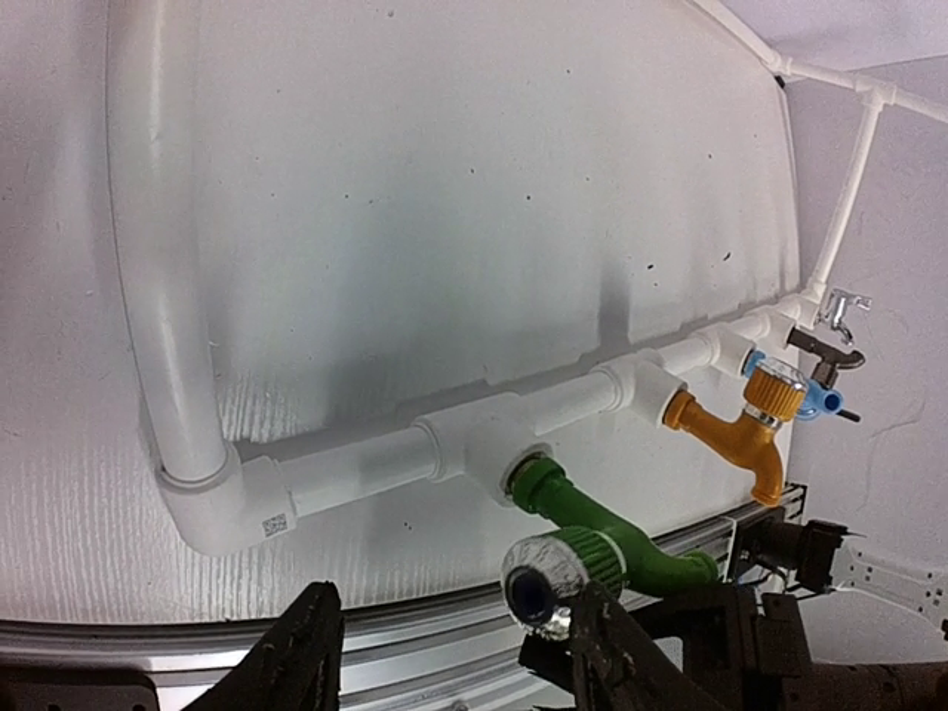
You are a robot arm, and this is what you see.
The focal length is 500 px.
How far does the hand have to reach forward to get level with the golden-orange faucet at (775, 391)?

16.1 cm

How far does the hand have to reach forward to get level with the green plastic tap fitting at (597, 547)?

5.1 cm

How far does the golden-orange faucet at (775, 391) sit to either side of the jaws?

18.5 cm to the right

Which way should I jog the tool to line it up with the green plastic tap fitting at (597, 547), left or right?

Right

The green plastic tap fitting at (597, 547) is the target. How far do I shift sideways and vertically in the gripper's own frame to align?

4.5 cm to the right and 4.2 cm down

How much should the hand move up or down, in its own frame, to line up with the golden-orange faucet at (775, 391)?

4.9 cm down

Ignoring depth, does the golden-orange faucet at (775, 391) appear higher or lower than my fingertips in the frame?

Higher

